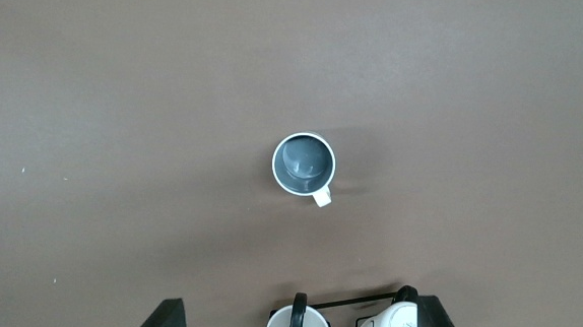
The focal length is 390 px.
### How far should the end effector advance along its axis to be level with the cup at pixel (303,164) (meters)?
Looks like 0.438 m.

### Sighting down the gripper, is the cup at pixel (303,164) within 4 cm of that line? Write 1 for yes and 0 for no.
1

